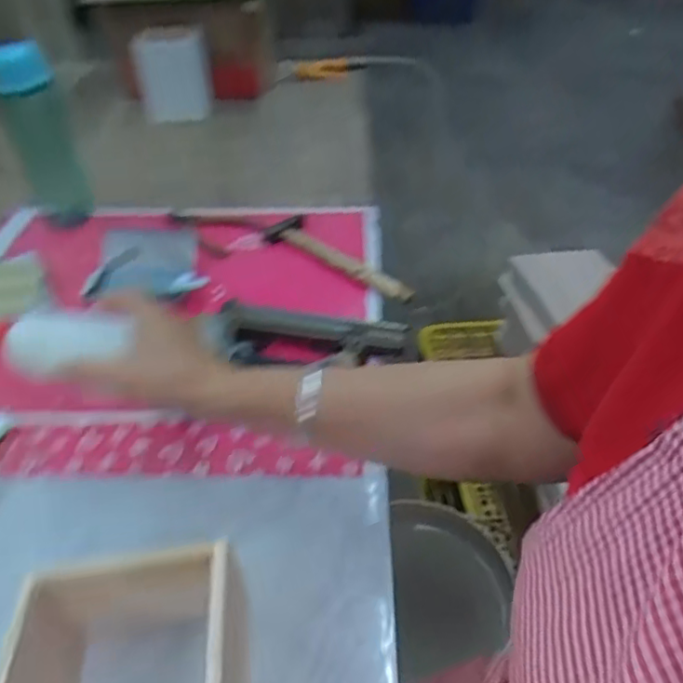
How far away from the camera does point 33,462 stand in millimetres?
554

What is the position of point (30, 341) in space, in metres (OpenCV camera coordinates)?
(-0.244, 0.000, 0.466)

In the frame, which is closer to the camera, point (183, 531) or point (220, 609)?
point (220, 609)

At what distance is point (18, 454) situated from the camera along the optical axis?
0.563m

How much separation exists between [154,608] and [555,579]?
0.874ft

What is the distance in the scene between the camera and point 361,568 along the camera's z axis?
459mm

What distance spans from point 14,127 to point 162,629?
76.2cm

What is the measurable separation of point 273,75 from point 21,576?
1183 mm

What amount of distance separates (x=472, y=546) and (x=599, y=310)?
655 millimetres

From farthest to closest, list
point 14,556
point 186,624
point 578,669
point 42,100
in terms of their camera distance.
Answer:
1. point 42,100
2. point 14,556
3. point 186,624
4. point 578,669

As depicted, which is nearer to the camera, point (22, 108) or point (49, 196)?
point (22, 108)

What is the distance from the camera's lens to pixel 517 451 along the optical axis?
0.382m

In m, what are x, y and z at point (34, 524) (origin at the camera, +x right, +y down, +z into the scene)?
(-0.251, 0.149, 0.486)

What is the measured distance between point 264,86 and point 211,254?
2.366 feet

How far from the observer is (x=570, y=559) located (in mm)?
246

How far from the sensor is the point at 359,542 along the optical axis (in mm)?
477

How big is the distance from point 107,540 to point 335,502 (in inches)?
7.35

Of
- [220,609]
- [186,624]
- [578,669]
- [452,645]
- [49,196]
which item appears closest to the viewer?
[578,669]

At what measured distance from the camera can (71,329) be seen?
46.6 cm

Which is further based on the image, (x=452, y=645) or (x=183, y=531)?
(x=452, y=645)

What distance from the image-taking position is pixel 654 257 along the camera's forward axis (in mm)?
285

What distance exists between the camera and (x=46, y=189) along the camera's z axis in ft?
3.559

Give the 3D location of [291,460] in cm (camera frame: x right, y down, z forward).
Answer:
(-4.5, 10.8, 54.0)
